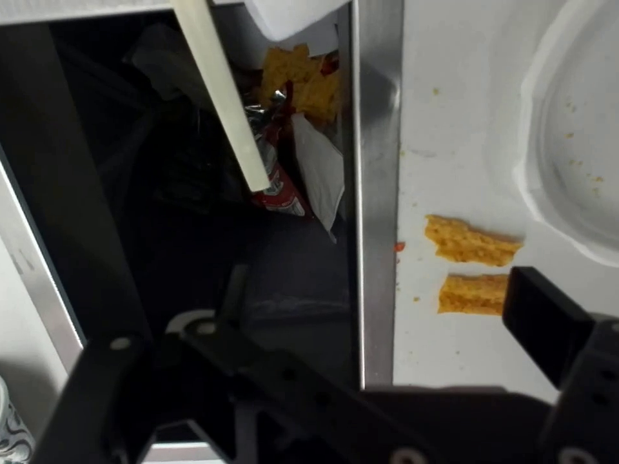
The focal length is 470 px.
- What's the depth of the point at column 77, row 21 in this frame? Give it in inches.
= 7.1
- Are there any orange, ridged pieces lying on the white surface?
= Yes, on the right side.
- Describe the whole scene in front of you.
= You are looking down at a dark, metal-edged opening that holds a crumpled red and silver wrapper, a white piece that looks like paper, and some orange pieces. To its right is a white surface with two ridged orange strips, scattered crumbs and part of a round white dish. Black parts that look like your gripper stretch across the bottom of the view.
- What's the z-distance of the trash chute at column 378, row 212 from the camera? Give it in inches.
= 8.5
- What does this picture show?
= It shows a dark, metal-rimmed bin-like opening with wrappers and orange scraps inside, next to a white surface with two orange strips, crumbs and a white dish.
